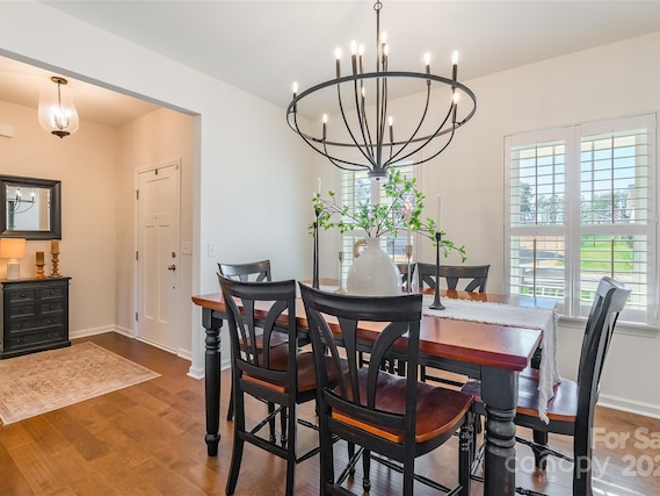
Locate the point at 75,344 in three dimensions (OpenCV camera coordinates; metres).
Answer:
(-2.94, 1.11, 4.20)

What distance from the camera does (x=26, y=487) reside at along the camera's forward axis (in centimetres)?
182

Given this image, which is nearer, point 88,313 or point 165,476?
point 165,476

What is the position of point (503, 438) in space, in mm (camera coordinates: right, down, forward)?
(587, 641, 1187)

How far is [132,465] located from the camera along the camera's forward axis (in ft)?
6.50

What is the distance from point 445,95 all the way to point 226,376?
3325 mm

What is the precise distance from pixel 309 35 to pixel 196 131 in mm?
1380

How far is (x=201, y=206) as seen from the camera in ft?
10.8

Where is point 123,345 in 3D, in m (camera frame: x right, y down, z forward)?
(-2.38, 1.12, 4.18)

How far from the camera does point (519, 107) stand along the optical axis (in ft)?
9.87

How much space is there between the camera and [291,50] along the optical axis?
2817 mm

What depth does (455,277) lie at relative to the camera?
8.45 ft

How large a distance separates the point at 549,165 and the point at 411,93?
1522 millimetres

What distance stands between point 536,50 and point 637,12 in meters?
0.61

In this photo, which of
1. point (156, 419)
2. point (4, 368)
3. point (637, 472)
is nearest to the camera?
point (637, 472)

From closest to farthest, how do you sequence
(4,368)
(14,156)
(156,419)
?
(156,419), (4,368), (14,156)

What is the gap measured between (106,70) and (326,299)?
2557 mm

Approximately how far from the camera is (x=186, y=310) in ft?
12.3

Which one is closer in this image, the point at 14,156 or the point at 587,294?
the point at 587,294

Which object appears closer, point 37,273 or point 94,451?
point 94,451

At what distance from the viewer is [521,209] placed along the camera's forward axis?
117 inches

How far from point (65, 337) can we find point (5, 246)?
3.71 feet

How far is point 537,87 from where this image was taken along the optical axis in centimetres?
292
